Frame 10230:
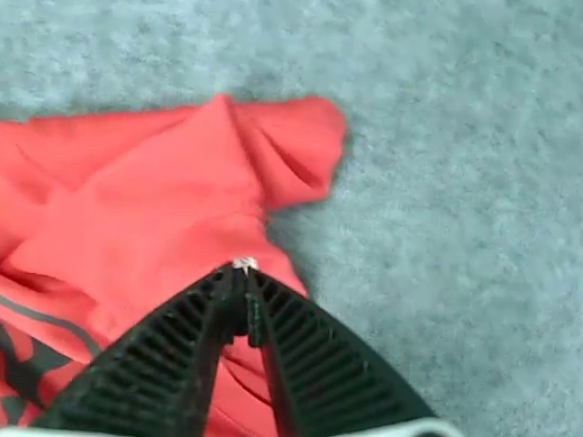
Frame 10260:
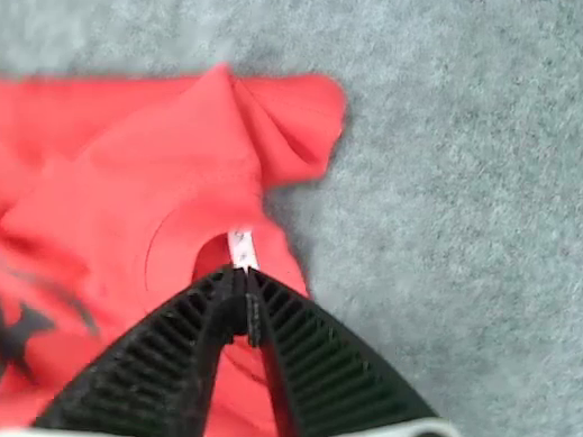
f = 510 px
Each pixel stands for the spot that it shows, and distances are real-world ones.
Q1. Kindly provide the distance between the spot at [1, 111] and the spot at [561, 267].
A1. 9.9 in

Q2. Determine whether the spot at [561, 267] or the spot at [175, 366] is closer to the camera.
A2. the spot at [175, 366]

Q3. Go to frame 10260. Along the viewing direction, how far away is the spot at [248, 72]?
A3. 8.1 in

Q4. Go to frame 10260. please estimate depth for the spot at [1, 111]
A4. 7.6 in

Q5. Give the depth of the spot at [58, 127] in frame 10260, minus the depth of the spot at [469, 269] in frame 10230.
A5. -1.5 in

